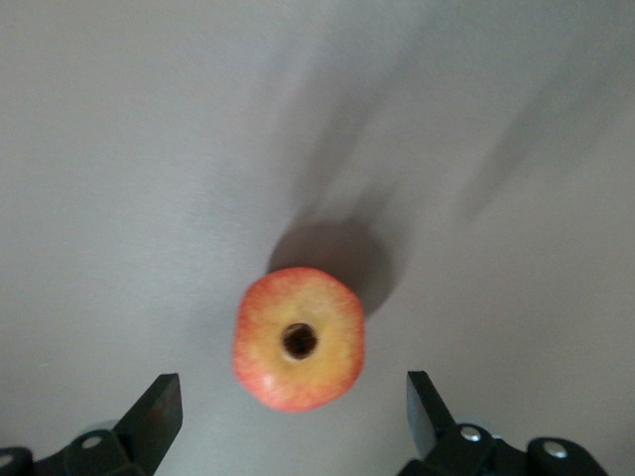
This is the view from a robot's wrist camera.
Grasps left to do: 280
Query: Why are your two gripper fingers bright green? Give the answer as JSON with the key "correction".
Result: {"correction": "The gripper fingers are black, not bright green."}
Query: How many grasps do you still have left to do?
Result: I have 280 grasps left to do.
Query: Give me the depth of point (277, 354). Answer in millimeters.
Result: 185mm
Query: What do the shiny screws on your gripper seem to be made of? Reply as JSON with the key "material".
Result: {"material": "metal"}
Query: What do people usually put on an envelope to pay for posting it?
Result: A postage stamp
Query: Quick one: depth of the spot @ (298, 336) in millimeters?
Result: 191mm
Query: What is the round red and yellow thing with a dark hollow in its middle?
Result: It looks like an apple.
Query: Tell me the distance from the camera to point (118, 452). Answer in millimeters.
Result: 98mm
